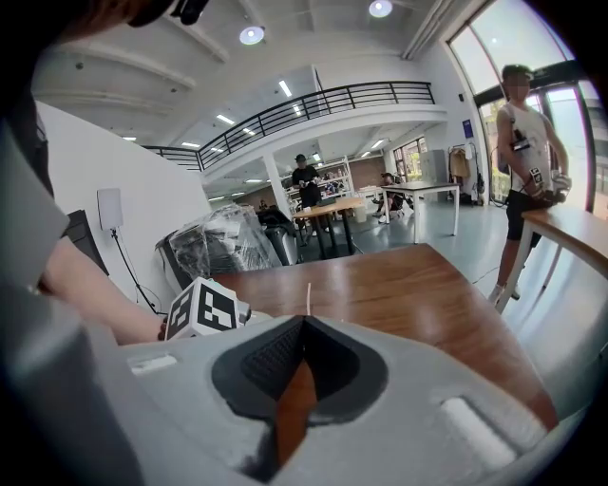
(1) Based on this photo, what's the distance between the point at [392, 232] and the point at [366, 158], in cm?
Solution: Straight line: 459.6 centimetres.
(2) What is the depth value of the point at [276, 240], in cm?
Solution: Estimated at 166.3 centimetres.
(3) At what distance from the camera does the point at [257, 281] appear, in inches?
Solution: That's 20.0 inches.
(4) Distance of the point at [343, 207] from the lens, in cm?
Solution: Roughly 158.8 centimetres.
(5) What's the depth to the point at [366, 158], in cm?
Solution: I'd estimate 520.8 centimetres.
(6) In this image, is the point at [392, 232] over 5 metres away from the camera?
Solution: No.
